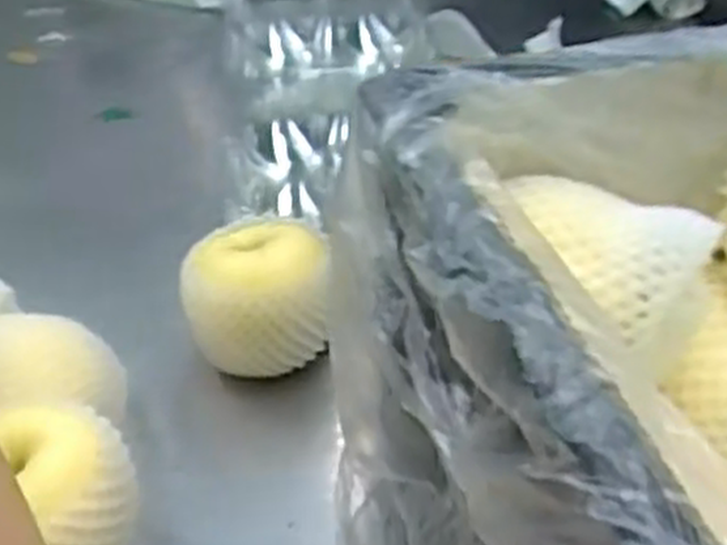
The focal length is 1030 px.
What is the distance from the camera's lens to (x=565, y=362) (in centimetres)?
27.9

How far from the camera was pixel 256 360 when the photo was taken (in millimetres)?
656

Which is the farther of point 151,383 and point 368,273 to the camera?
point 151,383

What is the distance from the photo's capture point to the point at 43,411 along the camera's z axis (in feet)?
1.70

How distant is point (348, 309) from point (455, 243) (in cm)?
14.3

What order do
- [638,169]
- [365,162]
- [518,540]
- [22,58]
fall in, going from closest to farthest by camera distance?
[518,540], [365,162], [638,169], [22,58]

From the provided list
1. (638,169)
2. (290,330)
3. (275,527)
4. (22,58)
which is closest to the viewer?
(638,169)

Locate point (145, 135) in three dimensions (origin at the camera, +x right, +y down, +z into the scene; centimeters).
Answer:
(-20.4, -12.9, 95.9)

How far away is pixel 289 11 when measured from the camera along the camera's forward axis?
1054mm

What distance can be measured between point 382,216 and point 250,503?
245 millimetres

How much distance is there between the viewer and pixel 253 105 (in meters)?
0.88

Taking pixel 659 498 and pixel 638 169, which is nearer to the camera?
pixel 659 498

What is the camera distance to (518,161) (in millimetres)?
438

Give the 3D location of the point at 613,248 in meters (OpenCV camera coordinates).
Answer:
(0.097, -0.009, 0.398)

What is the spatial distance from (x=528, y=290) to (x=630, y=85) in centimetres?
18.1

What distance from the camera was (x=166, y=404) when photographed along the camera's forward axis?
663mm

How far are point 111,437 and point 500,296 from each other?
29.9 cm

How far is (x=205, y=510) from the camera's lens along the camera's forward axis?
59.1 centimetres

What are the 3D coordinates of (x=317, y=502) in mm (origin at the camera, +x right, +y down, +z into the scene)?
(-26, 131, 591)

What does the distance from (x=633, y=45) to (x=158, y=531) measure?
363 mm

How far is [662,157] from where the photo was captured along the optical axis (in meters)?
0.46

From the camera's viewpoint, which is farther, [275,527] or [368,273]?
[275,527]

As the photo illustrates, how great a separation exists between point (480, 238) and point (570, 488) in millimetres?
103
